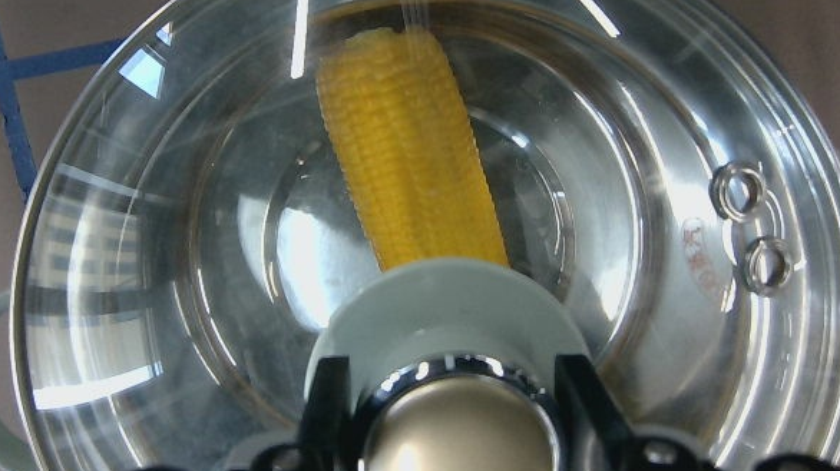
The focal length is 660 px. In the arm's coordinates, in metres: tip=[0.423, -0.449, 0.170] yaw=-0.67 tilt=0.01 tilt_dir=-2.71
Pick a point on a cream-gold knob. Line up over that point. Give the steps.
Cream-gold knob: at (462, 434)
Going straight down, the gripper lands at: (452, 391)
Offset right in the picture ≈ 0.000 m
Offset up in the picture ≈ 0.004 m
Picture right, in the arm's axes = (cos(yaw), sin(yaw)) = (cos(-0.67), sin(-0.67)) = (0.784, -0.621)
Picture up, in the arm's axes = (-sin(yaw), cos(yaw)) = (0.621, 0.784)
Move = offset right * picture right + offset up * picture up = 0.000 * (0.784, -0.621) + 0.004 * (0.621, 0.784) = (0.002, 0.003) m
Target = tip + move = (0.423, -0.449) + (0.002, 0.003) = (0.425, -0.446) m
Length of the move = sqrt(0.002^2 + 0.003^2) = 0.004 m
Lined up before the move (within 0.02 m)? 0.004 < 0.02, so yes
